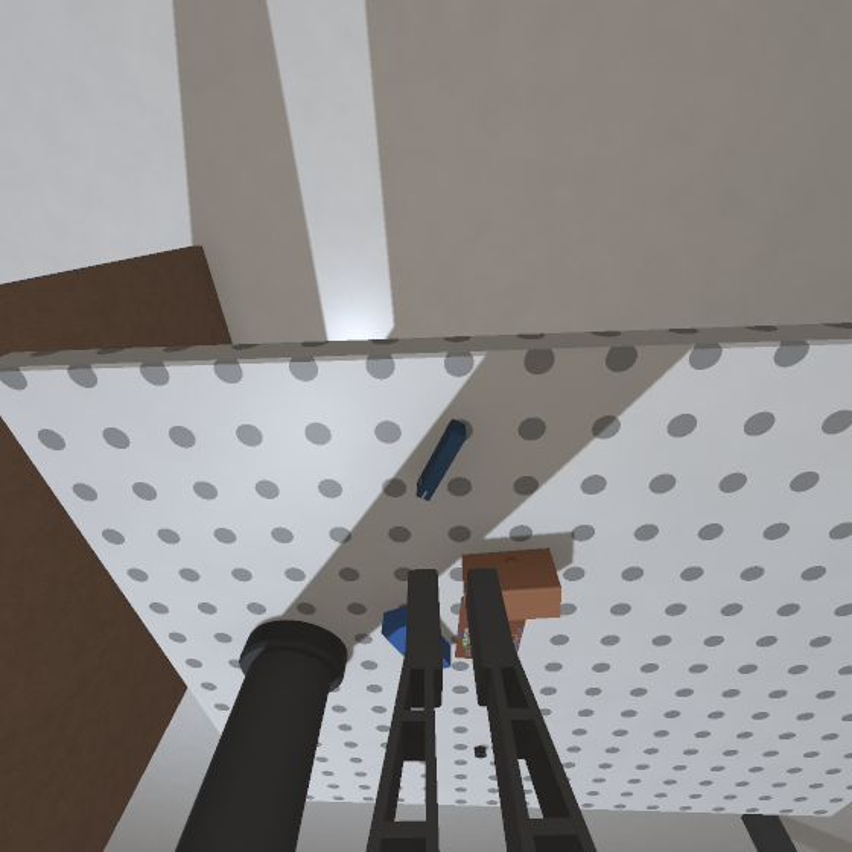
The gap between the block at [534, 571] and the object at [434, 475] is 0.067 metres.
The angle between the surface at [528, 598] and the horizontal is 0°.
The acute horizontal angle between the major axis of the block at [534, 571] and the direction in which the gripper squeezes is 9°.
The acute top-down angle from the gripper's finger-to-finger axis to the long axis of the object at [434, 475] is 66°.
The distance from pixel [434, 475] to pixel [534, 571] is 0.102 metres.
